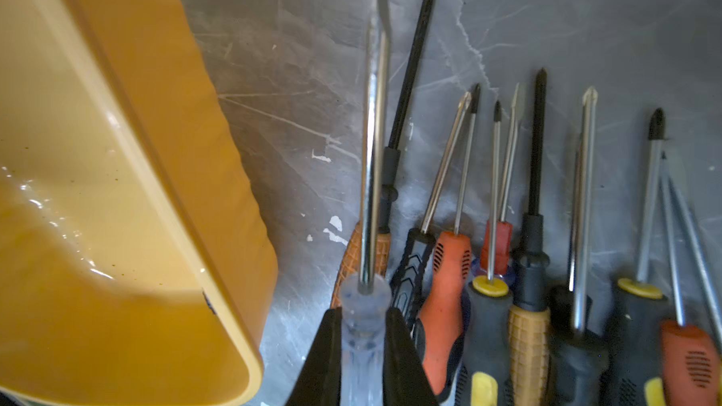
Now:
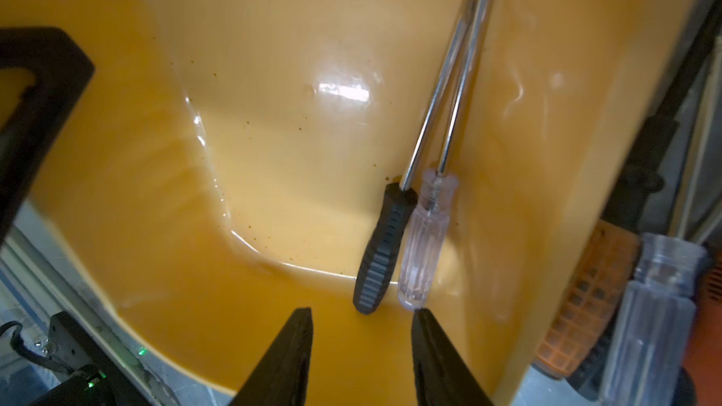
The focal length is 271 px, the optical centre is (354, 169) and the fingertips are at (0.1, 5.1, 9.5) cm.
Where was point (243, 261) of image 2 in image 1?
[116, 296]
